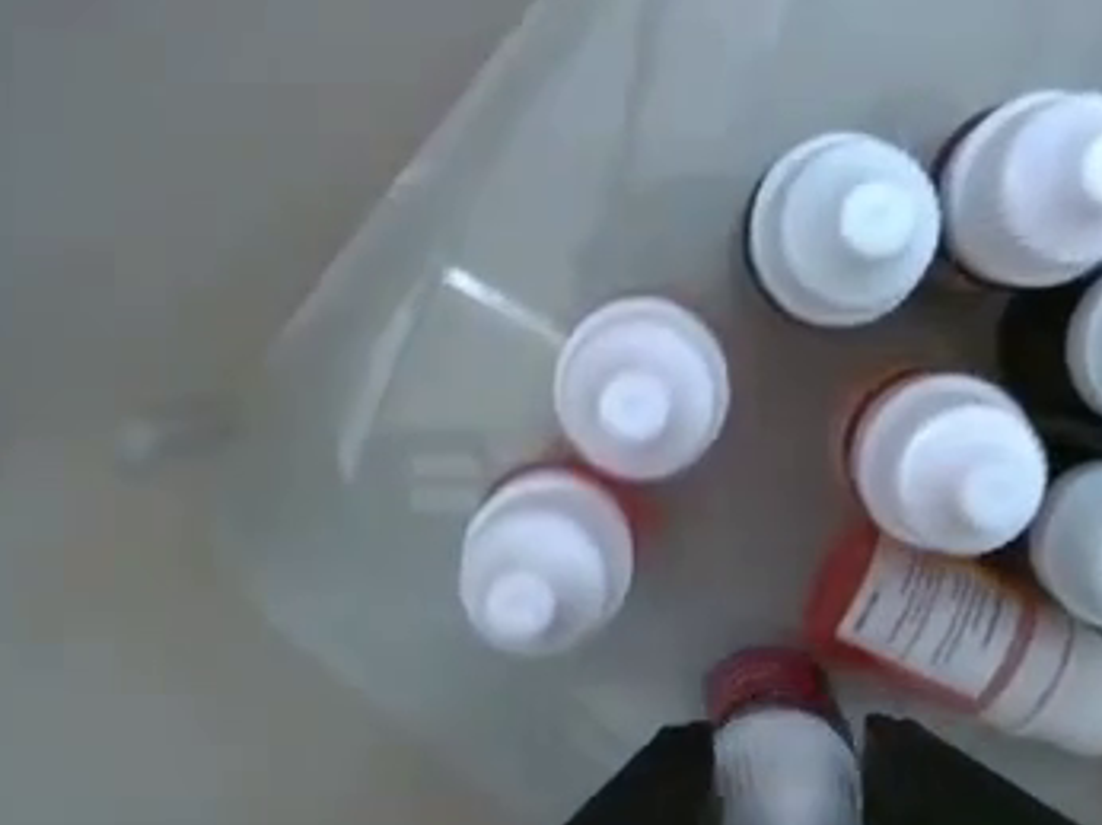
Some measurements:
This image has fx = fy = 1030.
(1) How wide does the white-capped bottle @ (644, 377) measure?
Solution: roughly 0.7 inches
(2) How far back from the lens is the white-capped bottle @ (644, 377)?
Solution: roughly 3.8 inches
